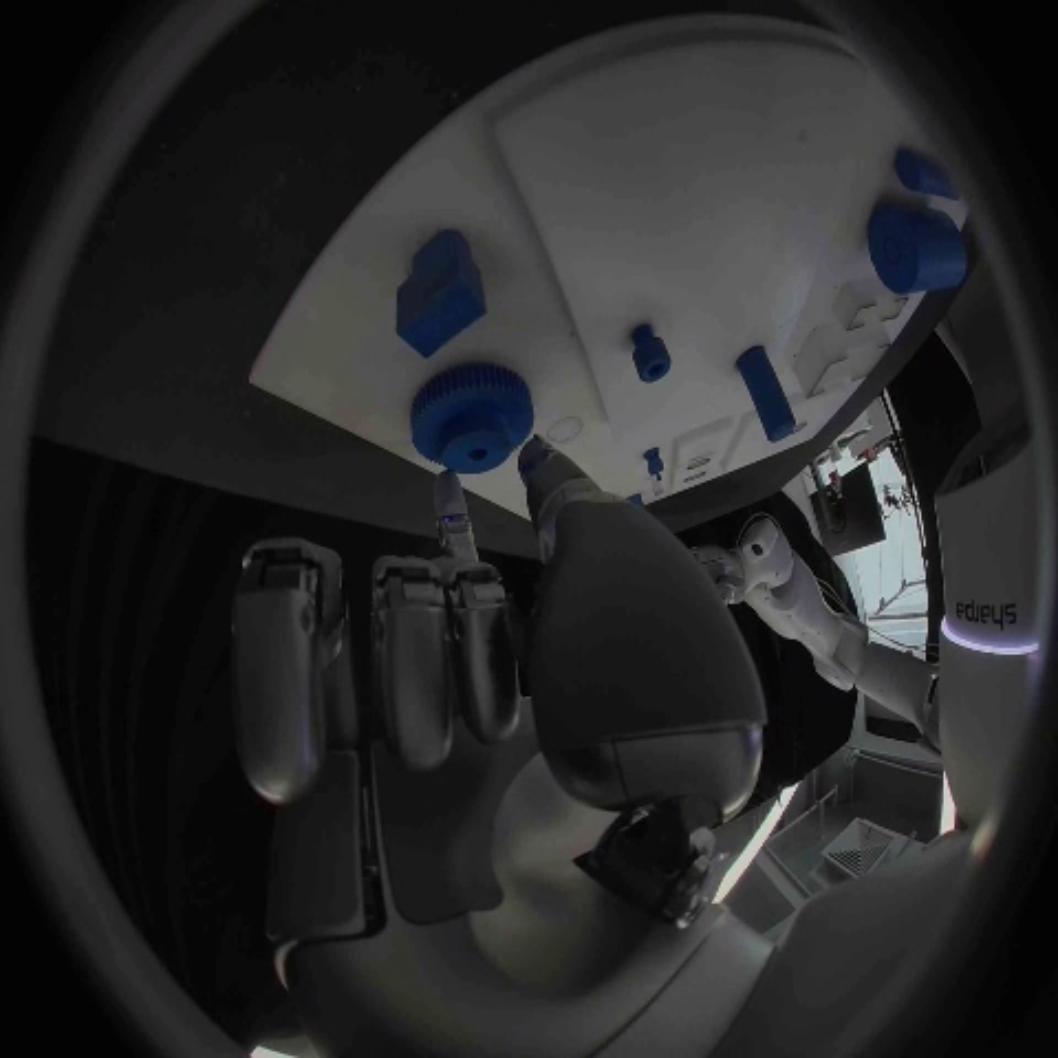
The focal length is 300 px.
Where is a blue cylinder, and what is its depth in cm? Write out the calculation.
Location: (651, 358)
Endpoints: (639, 327), (658, 377)
Apparent span = √((658 - 639)² + (377 - 327)²) = 53 px
True span ≈ 1.6 cm
Distance = focal length × true span / apparent span = 300 × 1.6 / 53 = 9.1 cm
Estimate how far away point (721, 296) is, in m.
0.083
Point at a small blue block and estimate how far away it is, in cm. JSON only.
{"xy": [441, 296], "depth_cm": 6.1}
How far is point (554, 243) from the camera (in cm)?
6.5
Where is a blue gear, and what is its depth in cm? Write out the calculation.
Location: (468, 417)
Endpoints: (471, 364), (471, 472)
Apparent span = 472 - 364 = 108 px
True span ≈ 4.5 cm
Distance = focal length × true span / apparent span = 300 × 4.5 / 108 = 12.5 cm
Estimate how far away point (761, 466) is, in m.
0.358
